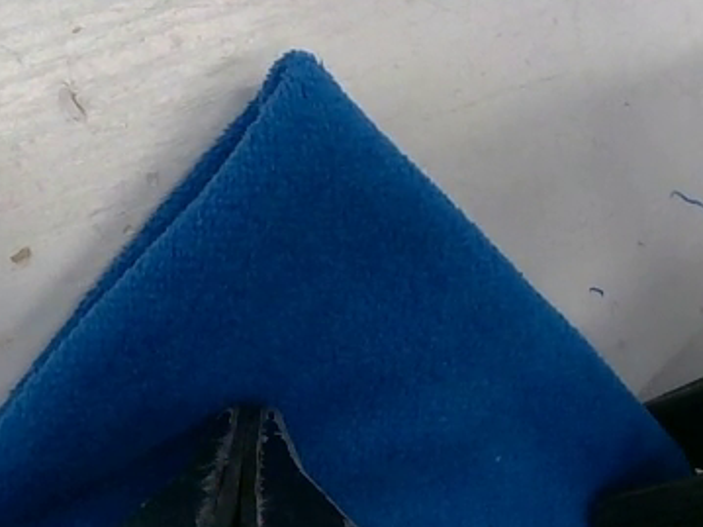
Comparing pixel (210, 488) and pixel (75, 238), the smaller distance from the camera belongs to pixel (210, 488).
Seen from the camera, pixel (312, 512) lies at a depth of 9.1 cm.
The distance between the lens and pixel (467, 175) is 18.0 cm.
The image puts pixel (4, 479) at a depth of 12.2 cm.
